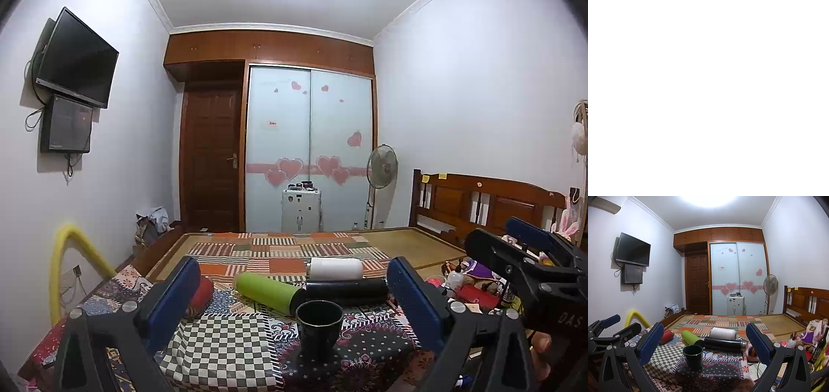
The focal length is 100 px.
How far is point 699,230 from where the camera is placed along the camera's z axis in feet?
7.57

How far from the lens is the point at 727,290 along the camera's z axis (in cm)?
237.0

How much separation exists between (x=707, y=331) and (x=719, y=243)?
217.5 centimetres

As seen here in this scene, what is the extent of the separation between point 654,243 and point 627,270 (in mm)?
971

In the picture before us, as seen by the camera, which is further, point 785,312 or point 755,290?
point 755,290

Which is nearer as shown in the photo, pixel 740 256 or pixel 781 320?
pixel 781 320

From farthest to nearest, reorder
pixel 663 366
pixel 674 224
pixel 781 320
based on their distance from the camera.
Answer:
pixel 674 224
pixel 781 320
pixel 663 366

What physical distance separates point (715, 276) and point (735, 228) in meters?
1.47

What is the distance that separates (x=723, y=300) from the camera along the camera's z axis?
2404 millimetres

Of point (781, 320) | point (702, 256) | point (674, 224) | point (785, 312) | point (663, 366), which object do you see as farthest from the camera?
point (702, 256)

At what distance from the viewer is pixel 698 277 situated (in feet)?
10.14

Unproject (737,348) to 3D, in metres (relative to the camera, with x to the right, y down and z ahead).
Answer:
(0.134, 0.243, 0.380)

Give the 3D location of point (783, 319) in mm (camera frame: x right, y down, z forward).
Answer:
(1197, 383, 1173)

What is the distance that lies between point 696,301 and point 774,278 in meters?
2.36

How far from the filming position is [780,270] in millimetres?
1560

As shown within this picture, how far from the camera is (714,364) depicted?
12.79 inches

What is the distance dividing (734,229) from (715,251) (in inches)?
33.33

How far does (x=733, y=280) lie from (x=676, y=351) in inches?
84.59

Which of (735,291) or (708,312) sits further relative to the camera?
(708,312)

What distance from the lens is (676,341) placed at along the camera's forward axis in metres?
0.52

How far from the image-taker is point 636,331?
0.11 metres

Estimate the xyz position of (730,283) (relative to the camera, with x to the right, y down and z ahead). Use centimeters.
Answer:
(55.0, -25.7, 234.2)

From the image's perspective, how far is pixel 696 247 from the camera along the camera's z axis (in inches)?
109.36
